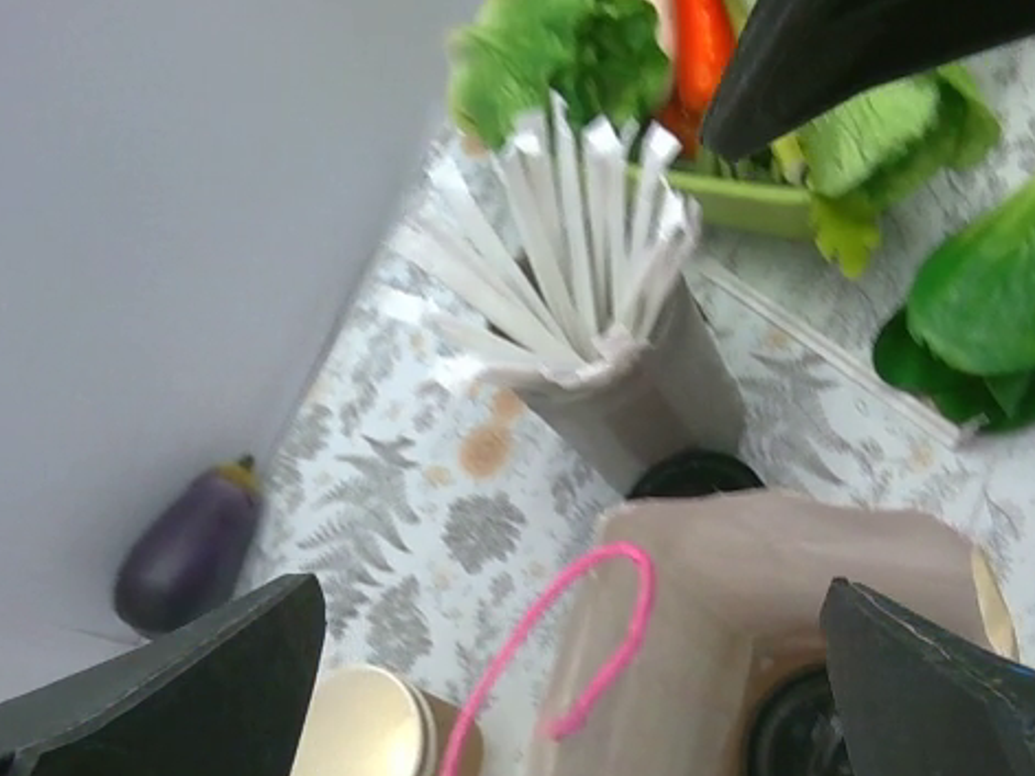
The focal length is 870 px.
(1) Tell me the distance from the camera to the takeout coffee at (374, 735). In mm, please.
Solution: 458
(2) How much jaw opening does the aubergine require, in mm?
Solution: 72
(3) Of the pink handle and the aubergine, which is a longer way from the camera?
Solution: aubergine
